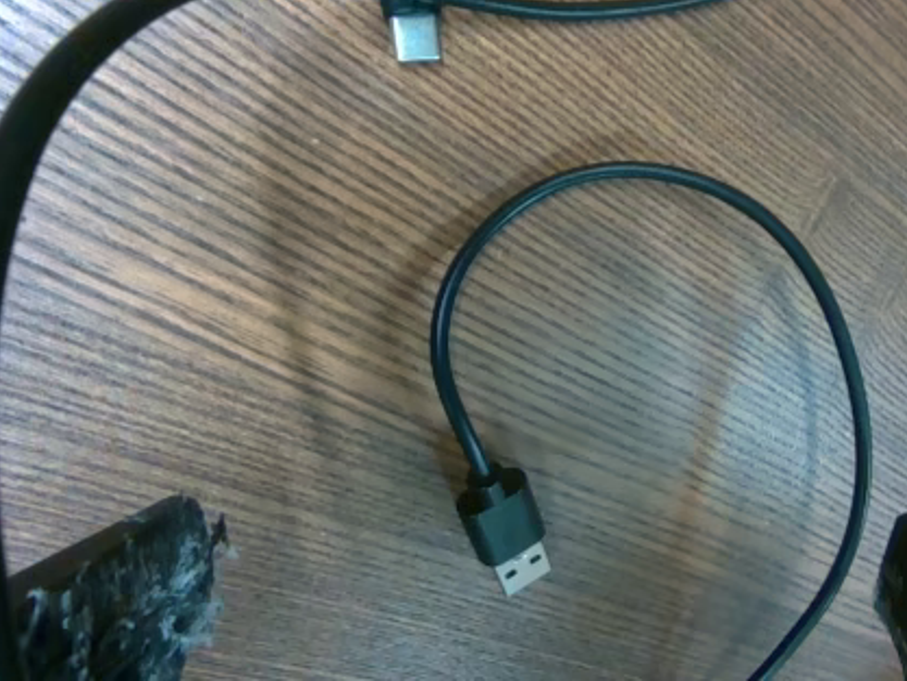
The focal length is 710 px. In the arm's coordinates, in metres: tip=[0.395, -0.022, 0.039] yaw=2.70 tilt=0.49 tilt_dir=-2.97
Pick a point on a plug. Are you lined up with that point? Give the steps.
Plug: pixel (499, 510)
Where the gripper would land: (453, 422)
Gap right in the picture ≈ 0.008 m
Gap up in the picture ≈ -0.019 m
Picture right, in the arm's axes = (cos(yaw), sin(yaw)) = (cos(2.70), sin(2.70)) = (-0.904, 0.427)
Picture up, in the arm's axes = (-sin(yaw), cos(yaw)) = (-0.427, -0.904)
Move = gap right · picture right + gap up · picture up = 0.008 · (-0.904, 0.427) + (-0.019) · (-0.427, -0.904) = (0.001, 0.021) m
Target = tip + move = (0.395, -0.022) + (0.001, 0.021) = (0.396, -0.001) m
Length of the move = √(0.001² + 0.021²) = 0.021 m
Lined up (within 0.02 m)? 0.021 ≥ 0.02, so no
